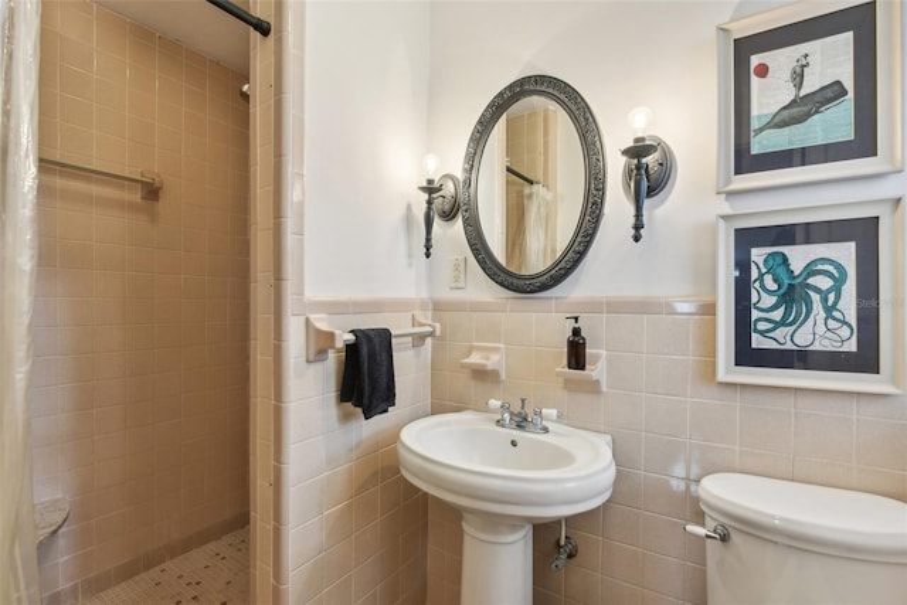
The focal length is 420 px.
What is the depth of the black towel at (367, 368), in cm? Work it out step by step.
Edge pixels: (367, 328), (367, 419)
Real span ≈ 26.3 cm
Span in the image = 419 - 328 = 91 px
Depth = focal length * real span / span in the image = 420 * 26.3 / 91 = 121.4 cm
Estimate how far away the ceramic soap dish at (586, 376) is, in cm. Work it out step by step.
Edge pixels: (555, 371), (606, 371)
Real span ≈ 15.2 cm
Span in the image = 606 - 555 = 51 px
Depth = focal length * real span / span in the image = 420 * 15.2 / 51 = 125.2 cm
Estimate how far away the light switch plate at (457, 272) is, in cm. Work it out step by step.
Edge pixels: (457, 256), (457, 289)
Real span ≈ 12.2 cm
Span in the image = 289 - 256 = 33 px
Depth = focal length * real span / span in the image = 420 * 12.2 / 33 = 155.3 cm
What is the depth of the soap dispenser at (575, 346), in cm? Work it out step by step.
Edge pixels: (575, 315), (576, 370)
Real span ≈ 16.6 cm
Span in the image = sqrt((576 - 575)^2 + (370 - 315)^2) = 55 px
Depth = focal length * real span / span in the image = 420 * 16.6 / 55 = 126.8 cm
